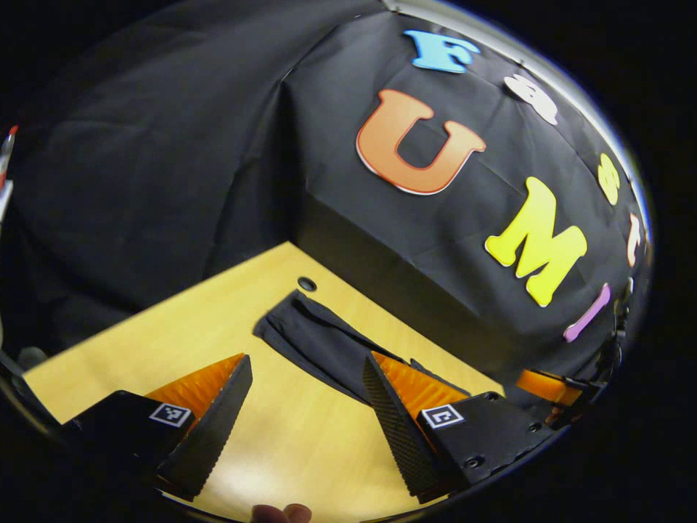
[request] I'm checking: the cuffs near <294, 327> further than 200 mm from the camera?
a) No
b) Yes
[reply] b
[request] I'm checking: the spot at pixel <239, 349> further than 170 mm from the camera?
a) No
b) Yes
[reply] b
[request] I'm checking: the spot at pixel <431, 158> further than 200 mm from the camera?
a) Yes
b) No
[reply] a
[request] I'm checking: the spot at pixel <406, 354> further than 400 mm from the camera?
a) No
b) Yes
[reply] b
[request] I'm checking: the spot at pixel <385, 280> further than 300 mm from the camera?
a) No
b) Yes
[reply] b
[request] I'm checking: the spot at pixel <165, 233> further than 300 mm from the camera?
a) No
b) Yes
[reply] b
